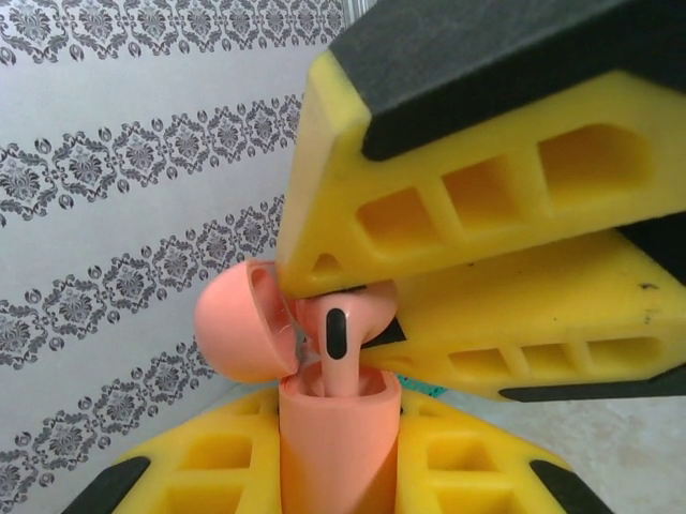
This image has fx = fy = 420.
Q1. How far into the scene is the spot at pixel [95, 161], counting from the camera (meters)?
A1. Seen from the camera, the spot at pixel [95, 161] lies at a depth of 0.438 meters.

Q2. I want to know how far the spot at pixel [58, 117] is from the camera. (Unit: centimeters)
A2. Along the camera's viewing axis, the spot at pixel [58, 117] is 40.9 centimeters out.

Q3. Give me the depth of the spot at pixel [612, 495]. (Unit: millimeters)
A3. Looking through the camera, the spot at pixel [612, 495] is about 364 millimeters away.

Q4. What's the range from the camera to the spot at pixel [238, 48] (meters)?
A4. Measured from the camera, the spot at pixel [238, 48] is 0.542 meters away.

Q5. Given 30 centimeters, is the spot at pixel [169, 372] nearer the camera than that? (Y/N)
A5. N

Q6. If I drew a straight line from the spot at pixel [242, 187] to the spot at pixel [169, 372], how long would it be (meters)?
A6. From the spot at pixel [242, 187] to the spot at pixel [169, 372] it is 0.257 meters.

